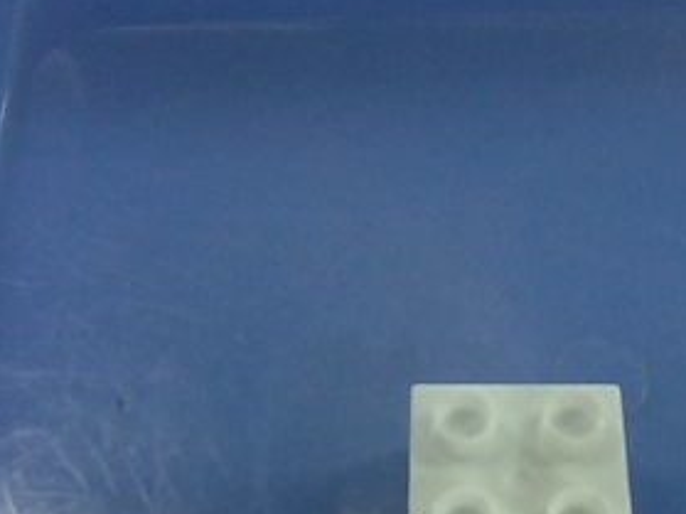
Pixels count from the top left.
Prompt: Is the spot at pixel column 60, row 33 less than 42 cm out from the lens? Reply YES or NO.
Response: YES.

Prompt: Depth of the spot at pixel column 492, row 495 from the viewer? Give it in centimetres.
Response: 16.0 cm.

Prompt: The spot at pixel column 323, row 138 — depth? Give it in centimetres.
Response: 23.1 cm.

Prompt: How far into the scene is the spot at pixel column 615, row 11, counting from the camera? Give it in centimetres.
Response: 24.8 cm.

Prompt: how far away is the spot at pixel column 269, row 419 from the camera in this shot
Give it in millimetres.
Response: 194 mm.

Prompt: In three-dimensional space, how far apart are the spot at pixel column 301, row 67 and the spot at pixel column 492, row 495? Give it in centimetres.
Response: 11.4 cm.

